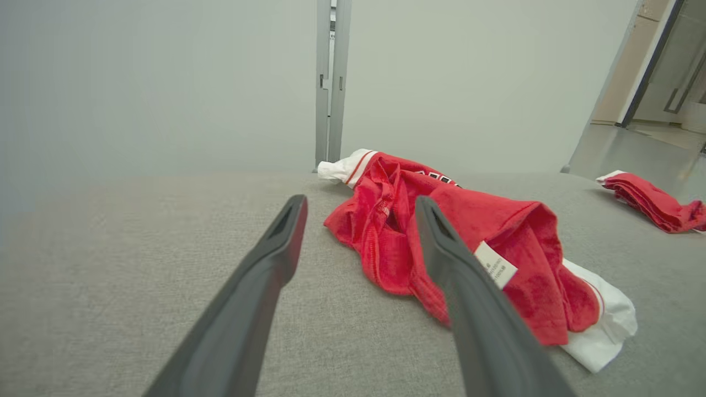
* **far object the spot at (63, 127) vs the spot at (620, 376):** The spot at (63, 127).
* **Distance (the spot at (63, 127), the spot at (543, 160)):** 151.4 cm.
* **the spot at (654, 211)-the spot at (543, 160) closer to camera:** The spot at (654, 211).
* **estimated depth of the spot at (433, 352):** 21.1 cm.
